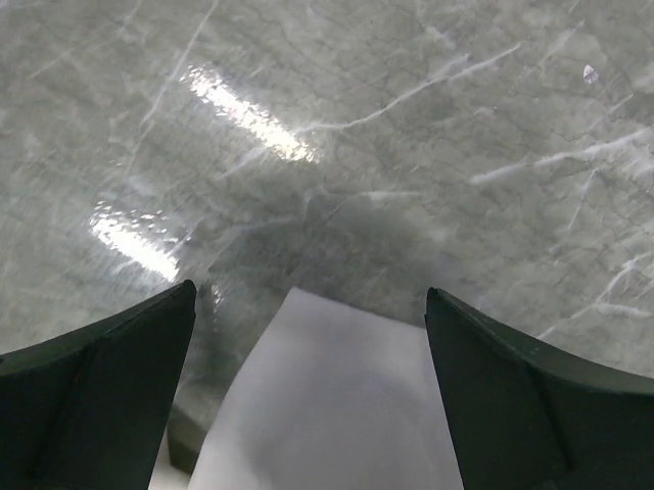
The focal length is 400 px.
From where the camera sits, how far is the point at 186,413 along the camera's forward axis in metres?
0.168

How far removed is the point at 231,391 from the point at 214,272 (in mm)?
51

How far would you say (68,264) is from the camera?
154mm

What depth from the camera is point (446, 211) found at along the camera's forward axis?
0.548 ft

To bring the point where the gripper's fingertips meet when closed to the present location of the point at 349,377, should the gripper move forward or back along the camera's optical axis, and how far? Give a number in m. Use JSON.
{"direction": "forward", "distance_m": 0.021}

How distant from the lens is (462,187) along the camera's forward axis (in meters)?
0.166

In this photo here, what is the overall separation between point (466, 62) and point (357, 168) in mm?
61

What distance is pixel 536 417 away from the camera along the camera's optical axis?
0.071m

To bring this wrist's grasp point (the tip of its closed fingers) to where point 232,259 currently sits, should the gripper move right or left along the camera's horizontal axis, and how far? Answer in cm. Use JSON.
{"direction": "left", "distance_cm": 3.1}

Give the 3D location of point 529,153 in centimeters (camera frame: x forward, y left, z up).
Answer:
(16.7, -8.6, 4.0)

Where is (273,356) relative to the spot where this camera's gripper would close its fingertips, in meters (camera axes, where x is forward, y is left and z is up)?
(0.018, 0.016, -0.028)

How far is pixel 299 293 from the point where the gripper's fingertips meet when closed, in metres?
0.017

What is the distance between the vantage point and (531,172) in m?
0.168

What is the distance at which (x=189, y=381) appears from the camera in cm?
16.6

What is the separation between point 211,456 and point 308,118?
0.139 metres

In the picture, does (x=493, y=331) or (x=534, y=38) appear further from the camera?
(x=534, y=38)

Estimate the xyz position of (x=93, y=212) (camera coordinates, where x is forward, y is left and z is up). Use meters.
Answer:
(0.152, 0.089, 0.013)

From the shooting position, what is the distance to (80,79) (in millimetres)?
145

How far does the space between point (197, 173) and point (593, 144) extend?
16.5 cm

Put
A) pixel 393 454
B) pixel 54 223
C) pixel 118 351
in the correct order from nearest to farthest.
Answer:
pixel 118 351 < pixel 54 223 < pixel 393 454

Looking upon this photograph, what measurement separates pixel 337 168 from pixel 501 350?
97mm

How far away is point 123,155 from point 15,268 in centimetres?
6.1

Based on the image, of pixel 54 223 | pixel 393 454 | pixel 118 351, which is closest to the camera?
pixel 118 351

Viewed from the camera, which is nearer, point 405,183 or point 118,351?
point 118,351

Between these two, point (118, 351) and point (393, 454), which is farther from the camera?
point (393, 454)

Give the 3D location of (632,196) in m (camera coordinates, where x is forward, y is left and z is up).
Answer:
(0.175, -0.136, 0.023)

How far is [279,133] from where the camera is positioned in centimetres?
15.5
